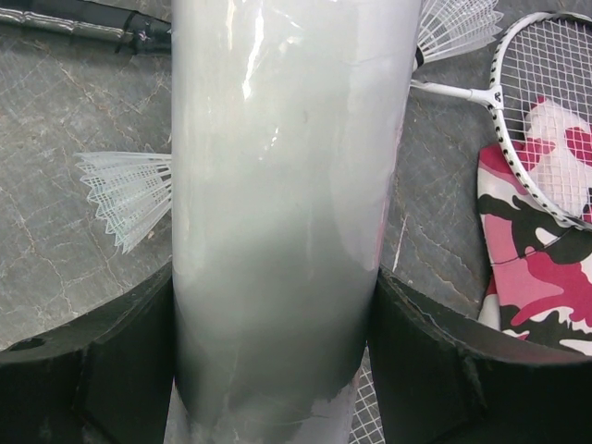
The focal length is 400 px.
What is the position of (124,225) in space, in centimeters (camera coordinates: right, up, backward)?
(-11.3, -0.2, -25.7)

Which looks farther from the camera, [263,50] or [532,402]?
[263,50]

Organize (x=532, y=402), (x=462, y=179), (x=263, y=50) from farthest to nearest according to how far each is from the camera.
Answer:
(x=462, y=179)
(x=263, y=50)
(x=532, y=402)

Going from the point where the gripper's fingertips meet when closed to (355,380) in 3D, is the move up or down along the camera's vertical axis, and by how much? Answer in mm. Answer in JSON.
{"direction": "down", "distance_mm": 31}

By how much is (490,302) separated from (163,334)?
30.1 cm

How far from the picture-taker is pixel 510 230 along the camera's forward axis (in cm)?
32.9

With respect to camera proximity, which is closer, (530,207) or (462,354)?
(462,354)

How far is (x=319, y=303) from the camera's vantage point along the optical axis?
100 millimetres

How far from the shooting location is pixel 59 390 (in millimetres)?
58

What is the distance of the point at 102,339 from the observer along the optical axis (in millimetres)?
76

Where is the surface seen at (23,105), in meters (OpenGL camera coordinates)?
(-0.169, 0.072, -0.239)

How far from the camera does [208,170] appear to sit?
0.093 metres

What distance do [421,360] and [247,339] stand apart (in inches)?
1.64

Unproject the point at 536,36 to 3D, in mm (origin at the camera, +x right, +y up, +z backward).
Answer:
(214, 165, -364)

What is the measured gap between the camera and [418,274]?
330 millimetres

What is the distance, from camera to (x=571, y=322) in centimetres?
34.0

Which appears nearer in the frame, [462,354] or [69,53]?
[462,354]

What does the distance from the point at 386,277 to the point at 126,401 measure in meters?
0.078

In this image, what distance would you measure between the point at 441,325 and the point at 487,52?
34.1 centimetres

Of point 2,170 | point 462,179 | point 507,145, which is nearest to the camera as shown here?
point 2,170

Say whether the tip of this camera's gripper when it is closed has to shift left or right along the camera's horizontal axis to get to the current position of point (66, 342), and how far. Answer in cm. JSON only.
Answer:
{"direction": "left", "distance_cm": 3.5}

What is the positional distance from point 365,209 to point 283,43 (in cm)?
4.3

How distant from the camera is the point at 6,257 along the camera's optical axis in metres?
0.237

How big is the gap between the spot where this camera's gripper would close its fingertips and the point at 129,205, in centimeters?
15.1

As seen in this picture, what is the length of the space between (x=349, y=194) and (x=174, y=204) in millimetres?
47

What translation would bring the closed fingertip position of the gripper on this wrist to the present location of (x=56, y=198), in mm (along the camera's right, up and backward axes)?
(-143, 32, -96)

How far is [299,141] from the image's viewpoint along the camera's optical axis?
0.288 feet
